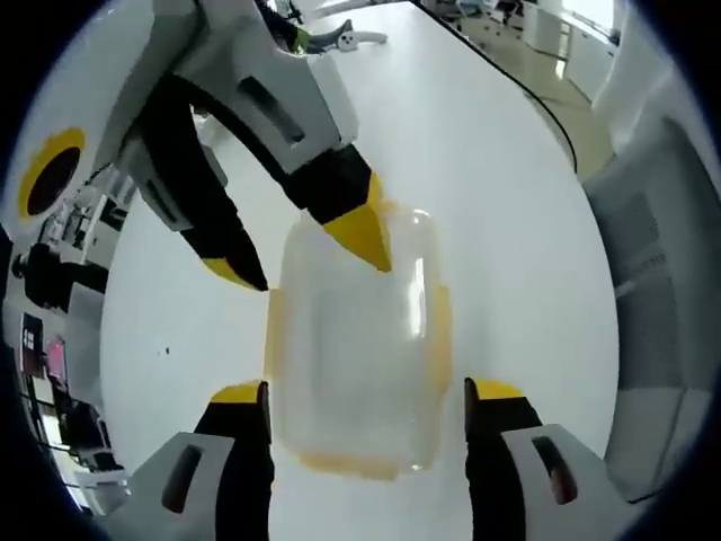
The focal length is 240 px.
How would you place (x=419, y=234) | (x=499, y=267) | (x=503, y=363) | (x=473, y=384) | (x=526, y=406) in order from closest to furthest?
(x=526, y=406) < (x=473, y=384) < (x=503, y=363) < (x=499, y=267) < (x=419, y=234)

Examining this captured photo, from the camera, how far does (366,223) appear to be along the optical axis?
96 mm

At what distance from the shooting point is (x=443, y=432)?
6.37 inches

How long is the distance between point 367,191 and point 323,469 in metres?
0.241

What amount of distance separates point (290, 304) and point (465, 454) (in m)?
0.223

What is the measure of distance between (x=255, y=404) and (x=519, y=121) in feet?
1.339

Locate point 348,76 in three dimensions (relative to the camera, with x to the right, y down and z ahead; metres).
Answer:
(-0.036, -0.396, 0.364)

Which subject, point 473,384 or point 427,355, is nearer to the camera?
point 473,384

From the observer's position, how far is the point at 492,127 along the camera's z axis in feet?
0.799

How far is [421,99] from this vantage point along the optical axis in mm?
289

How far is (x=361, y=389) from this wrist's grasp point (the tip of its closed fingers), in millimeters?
84

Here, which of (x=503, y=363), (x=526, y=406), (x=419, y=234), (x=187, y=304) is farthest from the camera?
(x=187, y=304)

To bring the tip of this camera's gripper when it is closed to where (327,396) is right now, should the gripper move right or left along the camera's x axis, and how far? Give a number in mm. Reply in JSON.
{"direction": "left", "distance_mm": 33}

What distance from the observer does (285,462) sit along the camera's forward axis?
17.9cm

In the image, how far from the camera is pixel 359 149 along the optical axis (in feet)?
0.916

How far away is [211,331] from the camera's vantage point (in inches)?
9.79

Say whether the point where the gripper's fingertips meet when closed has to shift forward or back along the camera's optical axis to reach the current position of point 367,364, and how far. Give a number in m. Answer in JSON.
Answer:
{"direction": "forward", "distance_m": 0.072}

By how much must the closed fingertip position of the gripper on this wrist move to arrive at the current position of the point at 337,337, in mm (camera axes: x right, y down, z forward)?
(-24, 9, 87)

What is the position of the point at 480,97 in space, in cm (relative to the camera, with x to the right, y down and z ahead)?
(17.8, -27.2, 26.8)

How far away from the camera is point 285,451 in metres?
0.184

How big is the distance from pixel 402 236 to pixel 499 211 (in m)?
0.104

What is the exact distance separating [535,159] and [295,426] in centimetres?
40.2

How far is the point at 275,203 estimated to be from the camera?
0.927 ft

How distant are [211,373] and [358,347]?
0.197 m

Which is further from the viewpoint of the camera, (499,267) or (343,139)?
(499,267)

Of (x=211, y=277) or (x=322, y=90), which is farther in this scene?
(x=211, y=277)

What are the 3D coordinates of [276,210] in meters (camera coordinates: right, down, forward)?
(-0.113, -0.077, 0.278)
